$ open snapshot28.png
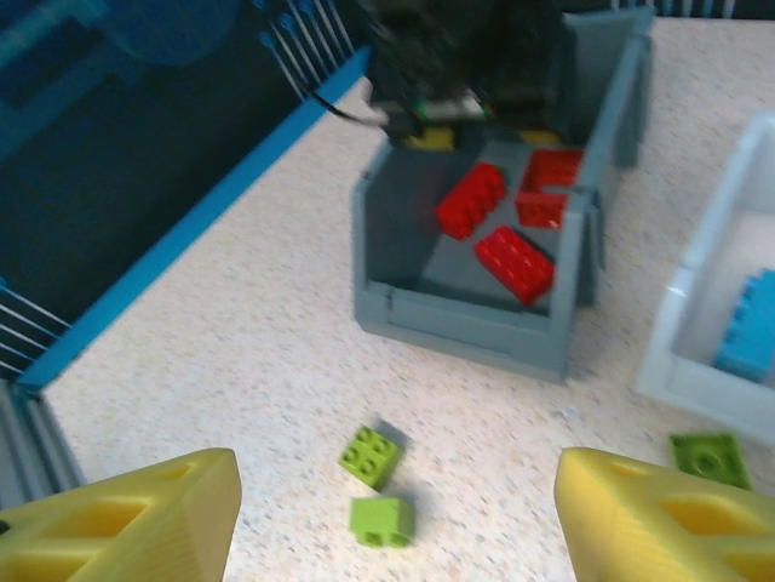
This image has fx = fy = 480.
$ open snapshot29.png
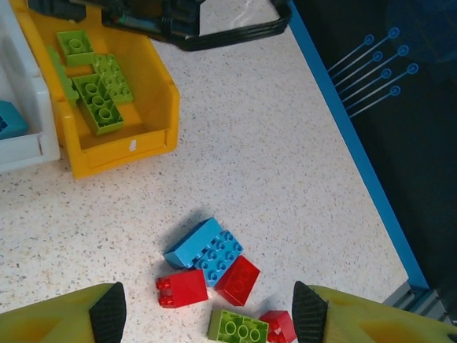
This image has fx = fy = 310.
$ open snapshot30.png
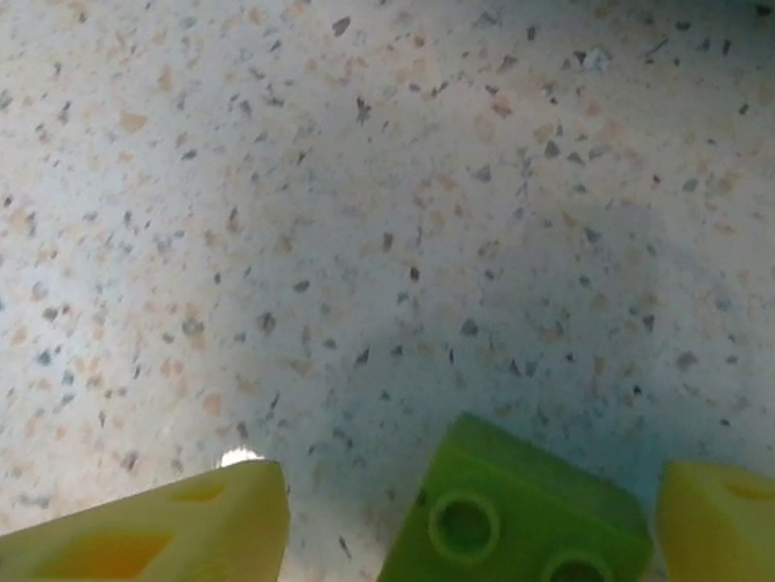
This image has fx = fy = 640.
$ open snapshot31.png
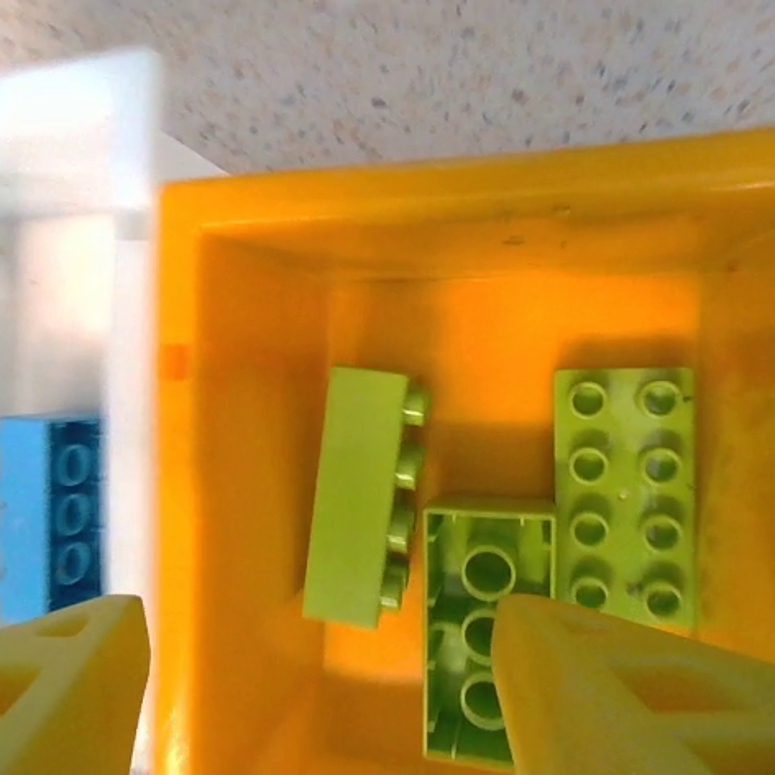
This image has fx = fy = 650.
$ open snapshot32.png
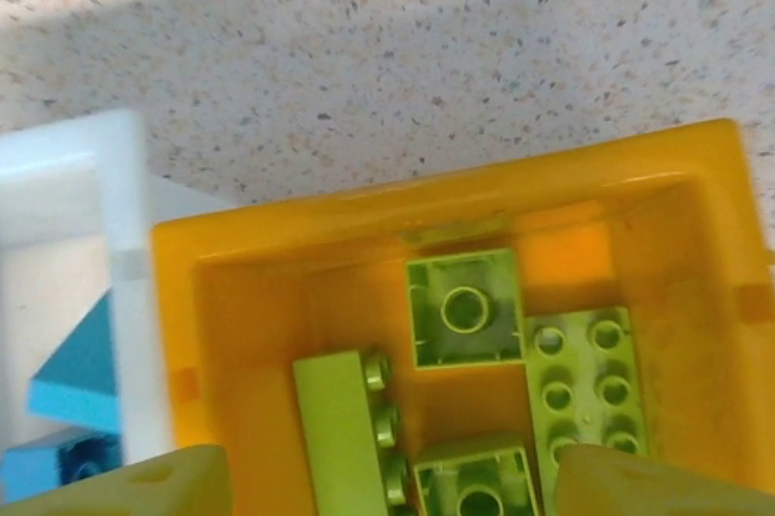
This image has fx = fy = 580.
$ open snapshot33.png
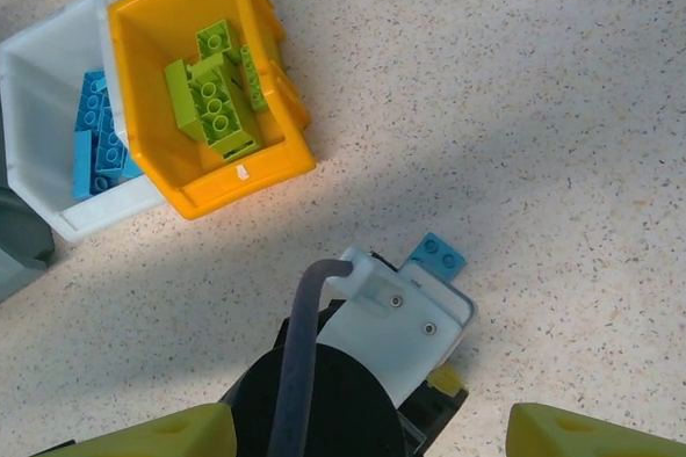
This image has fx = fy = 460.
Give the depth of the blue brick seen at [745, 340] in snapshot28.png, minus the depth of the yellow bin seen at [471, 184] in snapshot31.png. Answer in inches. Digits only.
6.0
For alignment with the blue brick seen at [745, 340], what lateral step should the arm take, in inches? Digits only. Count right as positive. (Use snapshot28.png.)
7.7
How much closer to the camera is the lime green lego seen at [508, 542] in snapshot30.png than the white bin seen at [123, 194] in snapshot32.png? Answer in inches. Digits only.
1.7
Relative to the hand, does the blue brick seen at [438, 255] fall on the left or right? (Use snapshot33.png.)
right
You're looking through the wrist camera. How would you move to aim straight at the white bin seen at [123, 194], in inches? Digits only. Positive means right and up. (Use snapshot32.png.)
[-2.3, 1.1]
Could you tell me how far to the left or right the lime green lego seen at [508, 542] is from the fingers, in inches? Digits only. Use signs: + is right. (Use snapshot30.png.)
0.2
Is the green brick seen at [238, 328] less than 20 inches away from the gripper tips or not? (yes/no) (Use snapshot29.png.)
Yes.
